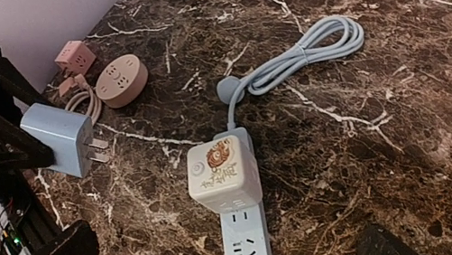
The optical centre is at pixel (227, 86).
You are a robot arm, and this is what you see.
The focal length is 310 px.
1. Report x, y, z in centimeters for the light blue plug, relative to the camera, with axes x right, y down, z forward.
(-10.2, 3.1, 16.5)
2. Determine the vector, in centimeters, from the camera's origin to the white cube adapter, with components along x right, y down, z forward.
(-0.3, 7.7, 27.1)
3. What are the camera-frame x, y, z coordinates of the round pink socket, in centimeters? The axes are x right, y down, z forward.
(-18.3, -1.3, 51.6)
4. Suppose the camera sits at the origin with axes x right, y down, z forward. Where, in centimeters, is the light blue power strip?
(1.6, 15.6, 28.1)
